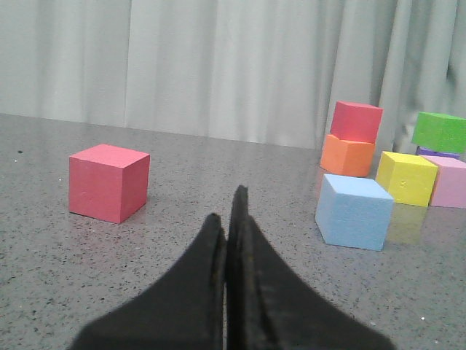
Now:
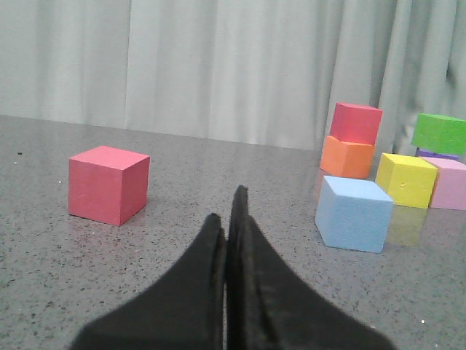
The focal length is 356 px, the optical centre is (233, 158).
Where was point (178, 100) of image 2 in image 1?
[178, 98]
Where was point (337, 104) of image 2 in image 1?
[337, 103]
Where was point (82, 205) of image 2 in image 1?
[83, 203]
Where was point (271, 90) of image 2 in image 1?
[271, 89]
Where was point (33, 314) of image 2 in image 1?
[34, 311]
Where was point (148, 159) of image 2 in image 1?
[148, 157]
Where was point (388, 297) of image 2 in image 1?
[388, 295]
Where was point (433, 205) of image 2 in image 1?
[433, 204]
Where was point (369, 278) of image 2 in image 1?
[369, 275]
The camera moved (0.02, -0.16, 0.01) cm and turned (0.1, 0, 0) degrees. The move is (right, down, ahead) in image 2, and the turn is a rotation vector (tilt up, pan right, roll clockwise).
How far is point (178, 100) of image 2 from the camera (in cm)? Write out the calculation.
Same point in image 1: (178, 98)
Lens distortion: small
Without the rotation = (178, 98) rotated by (-0.1, 0, 0) degrees = (178, 99)
Parallax in y = 99 - 100 = -1 px, too small to triangulate
Depth ≈ 77.3 cm
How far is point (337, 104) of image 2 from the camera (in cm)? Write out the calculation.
Same point in image 1: (337, 103)
Lens distortion: small
Without the rotation = (337, 103) rotated by (-0.1, 0, 0) degrees = (337, 104)
Parallax in x = 337 - 337 = 0 px, too small to triangulate
Depth ≈ 63.3 cm
